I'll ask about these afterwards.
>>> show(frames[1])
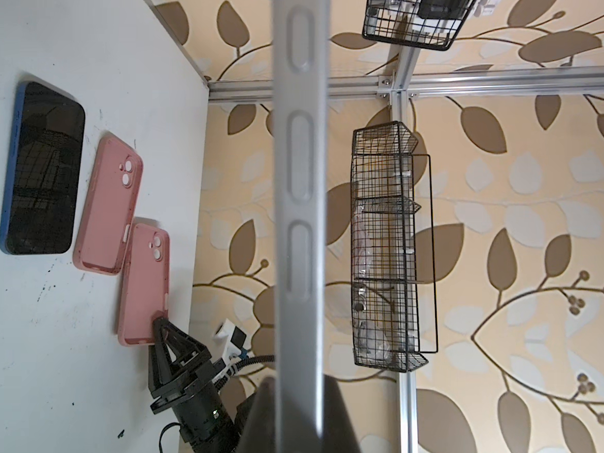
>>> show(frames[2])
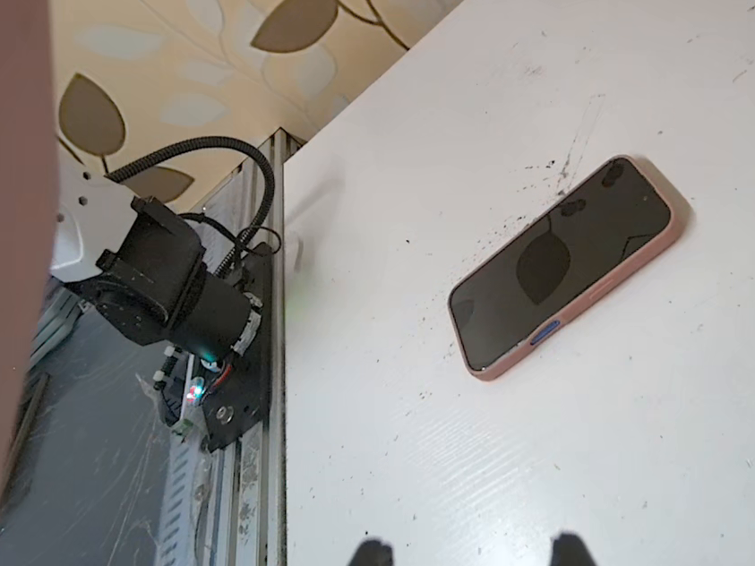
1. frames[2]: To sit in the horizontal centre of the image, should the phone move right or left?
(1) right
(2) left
2
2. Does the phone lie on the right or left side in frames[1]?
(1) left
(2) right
1
